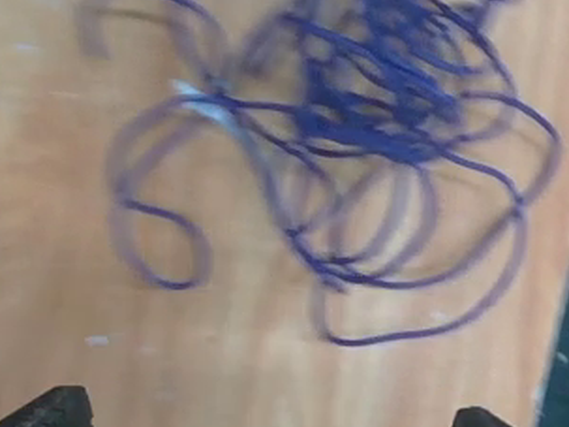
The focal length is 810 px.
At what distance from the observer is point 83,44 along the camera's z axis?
22.7 centimetres

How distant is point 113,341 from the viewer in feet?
0.783

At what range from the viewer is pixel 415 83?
23.6 centimetres

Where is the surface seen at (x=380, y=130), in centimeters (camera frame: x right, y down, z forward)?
(2.7, -2.3, 23.7)

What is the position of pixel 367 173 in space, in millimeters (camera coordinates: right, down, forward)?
(24, -11, 239)

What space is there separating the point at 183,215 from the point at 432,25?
0.088 meters

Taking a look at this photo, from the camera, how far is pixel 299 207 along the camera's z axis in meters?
0.238

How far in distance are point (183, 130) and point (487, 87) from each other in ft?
0.287

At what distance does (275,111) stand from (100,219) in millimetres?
58

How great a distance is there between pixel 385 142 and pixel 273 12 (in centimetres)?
4.8

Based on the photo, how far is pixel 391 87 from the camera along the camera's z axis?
0.773 ft

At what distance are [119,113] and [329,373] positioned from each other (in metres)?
0.098

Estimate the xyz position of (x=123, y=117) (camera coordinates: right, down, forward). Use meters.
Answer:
(-0.045, -0.026, 0.231)

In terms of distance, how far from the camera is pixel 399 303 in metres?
0.245

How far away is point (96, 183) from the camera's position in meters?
0.232

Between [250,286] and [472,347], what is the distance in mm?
71

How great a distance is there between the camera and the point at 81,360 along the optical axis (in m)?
0.239

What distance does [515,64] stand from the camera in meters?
0.239
